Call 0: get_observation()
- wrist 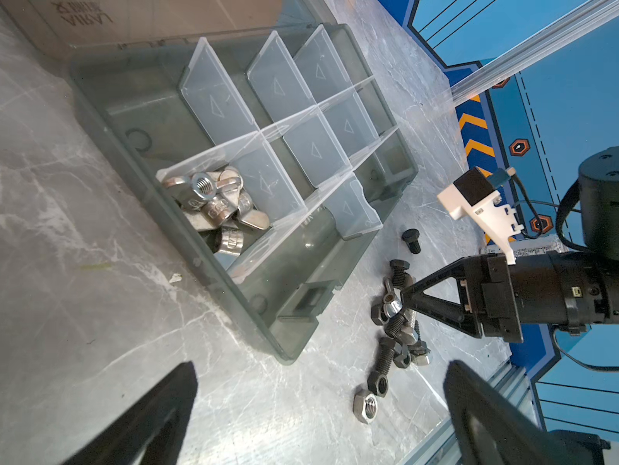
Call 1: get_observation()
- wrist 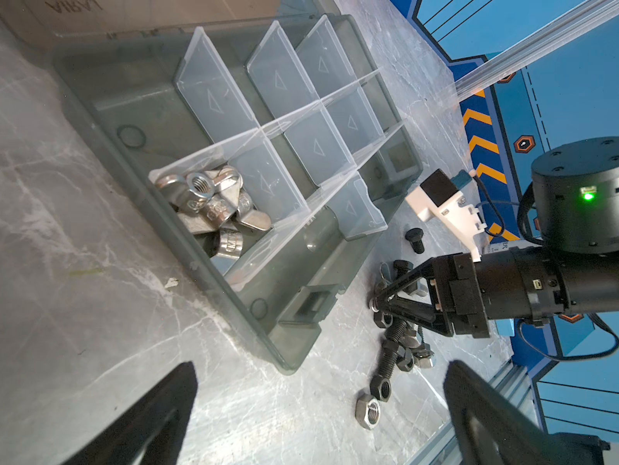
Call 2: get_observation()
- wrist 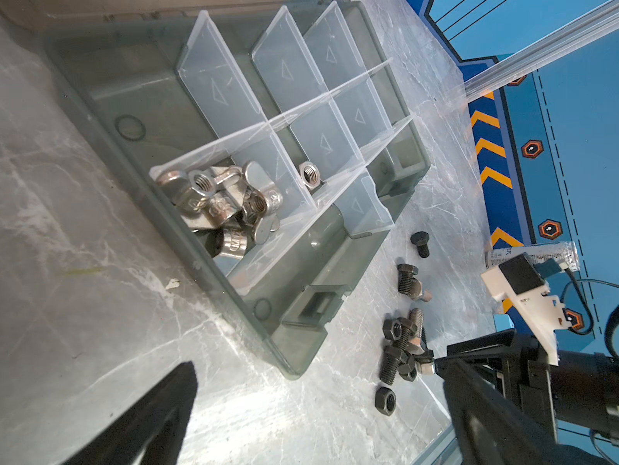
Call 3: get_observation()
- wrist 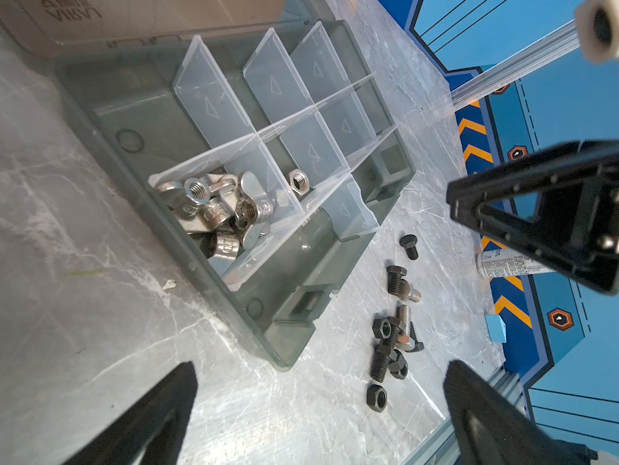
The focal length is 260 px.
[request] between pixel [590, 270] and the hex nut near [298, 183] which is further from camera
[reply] the hex nut near [298, 183]
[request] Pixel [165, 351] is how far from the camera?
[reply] 17.1 centimeters
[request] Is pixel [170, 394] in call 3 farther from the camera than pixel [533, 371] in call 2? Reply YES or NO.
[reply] NO
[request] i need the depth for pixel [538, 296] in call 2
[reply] 23.7 centimeters
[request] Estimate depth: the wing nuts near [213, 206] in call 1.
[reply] 17.5 centimeters
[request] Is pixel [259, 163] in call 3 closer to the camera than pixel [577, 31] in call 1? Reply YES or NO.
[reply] YES
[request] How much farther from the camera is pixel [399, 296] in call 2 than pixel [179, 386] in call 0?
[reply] 24.3 centimeters
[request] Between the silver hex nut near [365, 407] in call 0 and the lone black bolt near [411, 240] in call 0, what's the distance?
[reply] 21.4 centimeters
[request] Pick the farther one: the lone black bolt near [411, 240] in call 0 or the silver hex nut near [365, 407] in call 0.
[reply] the lone black bolt
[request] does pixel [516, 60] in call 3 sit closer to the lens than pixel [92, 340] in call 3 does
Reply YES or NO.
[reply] NO
